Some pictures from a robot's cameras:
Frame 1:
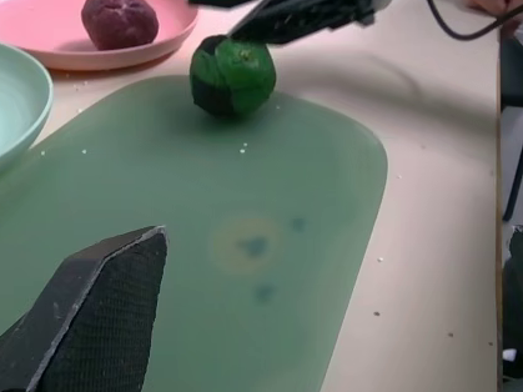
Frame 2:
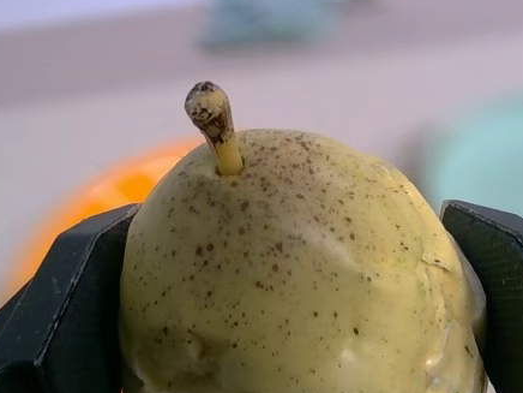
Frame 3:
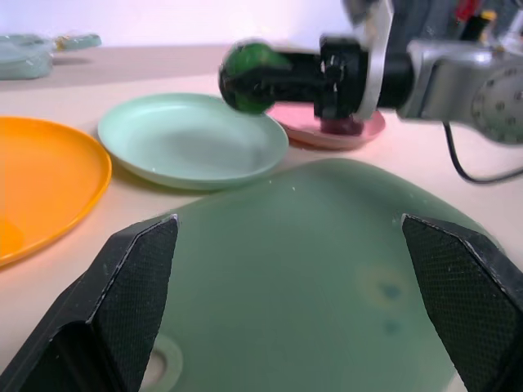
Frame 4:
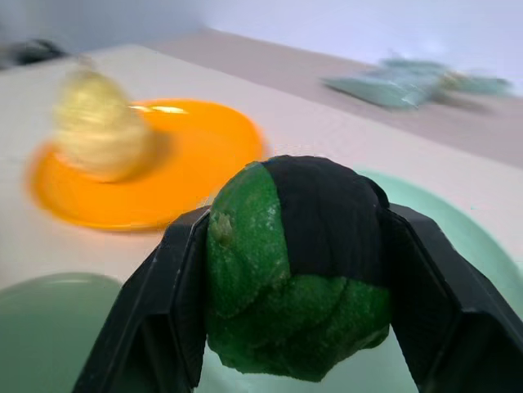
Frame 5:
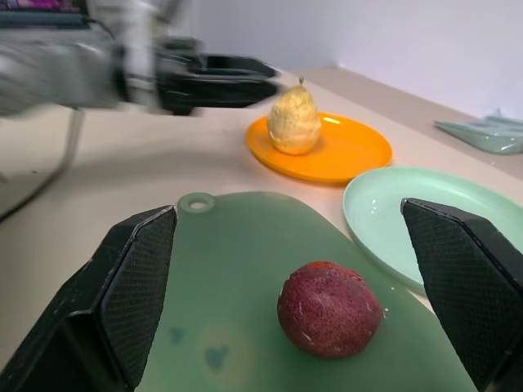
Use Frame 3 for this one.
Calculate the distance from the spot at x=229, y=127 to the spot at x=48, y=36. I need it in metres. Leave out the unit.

0.397

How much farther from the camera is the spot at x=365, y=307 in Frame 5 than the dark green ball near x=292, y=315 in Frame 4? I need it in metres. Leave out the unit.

0.128

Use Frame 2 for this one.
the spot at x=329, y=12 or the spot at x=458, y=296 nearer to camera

spot at x=458, y=296

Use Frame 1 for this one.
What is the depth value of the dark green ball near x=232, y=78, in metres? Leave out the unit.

0.314

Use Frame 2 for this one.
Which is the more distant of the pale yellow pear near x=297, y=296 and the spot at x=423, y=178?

spot at x=423, y=178

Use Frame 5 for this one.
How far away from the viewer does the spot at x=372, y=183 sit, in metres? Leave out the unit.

0.377

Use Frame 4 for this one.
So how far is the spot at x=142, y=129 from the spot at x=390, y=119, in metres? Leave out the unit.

0.272

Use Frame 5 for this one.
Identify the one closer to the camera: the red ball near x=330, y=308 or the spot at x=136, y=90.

red ball near x=330, y=308

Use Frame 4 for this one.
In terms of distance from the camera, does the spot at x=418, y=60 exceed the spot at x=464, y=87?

Yes

